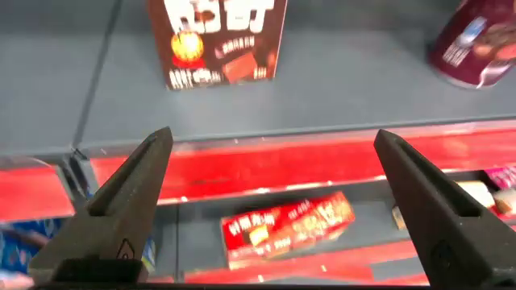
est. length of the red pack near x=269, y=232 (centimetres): 24.2
